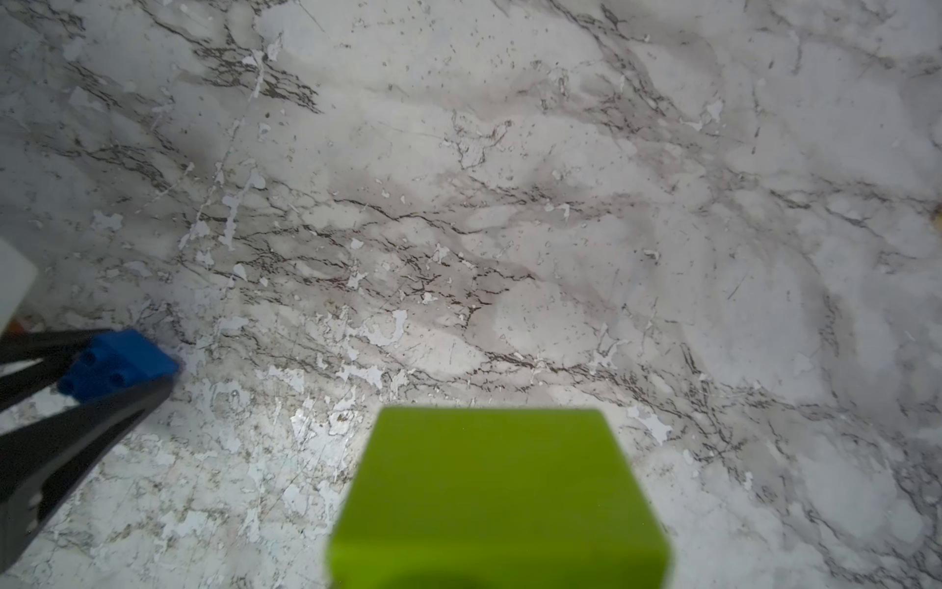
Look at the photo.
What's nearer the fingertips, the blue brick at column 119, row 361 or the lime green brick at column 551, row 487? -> the lime green brick
